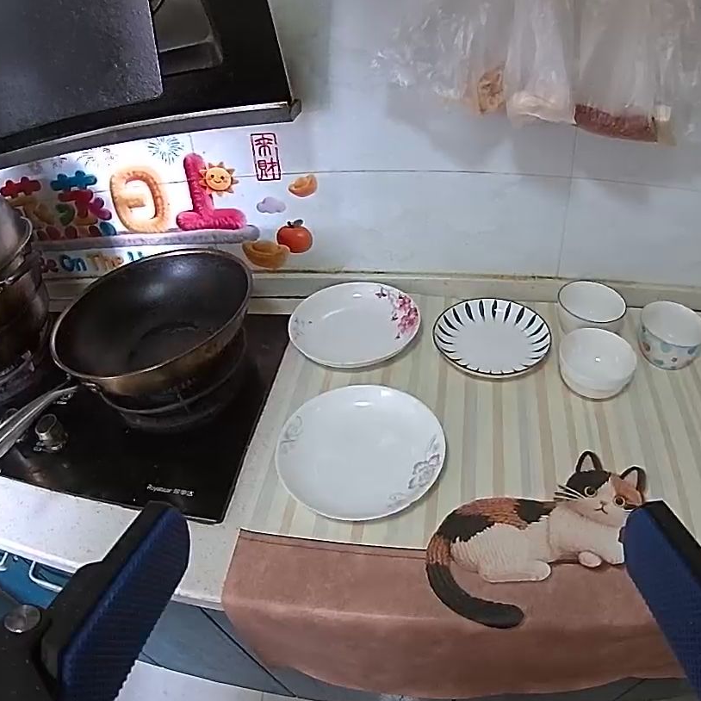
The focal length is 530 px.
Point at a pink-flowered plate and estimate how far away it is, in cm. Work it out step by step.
Position in the image: (355, 324)
Endpoints: (288, 333), (420, 318)
Span in pixels = sqrt((420 - 288)^2 + (333 - 318)^2) = 133 px
Actual span ≈ 21.0 cm
Distance from the camera = focal length * actual span / span in pixels = 530 * 21.0 / 133 = 83.7 cm
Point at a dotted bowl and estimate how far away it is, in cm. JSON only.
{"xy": [673, 335], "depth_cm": 76.9}
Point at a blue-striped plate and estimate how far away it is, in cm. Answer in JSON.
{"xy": [493, 337], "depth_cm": 81.8}
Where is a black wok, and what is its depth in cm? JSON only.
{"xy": [152, 324], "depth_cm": 75.3}
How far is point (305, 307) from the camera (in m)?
0.858
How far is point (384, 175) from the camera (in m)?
0.770
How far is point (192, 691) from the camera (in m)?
1.022
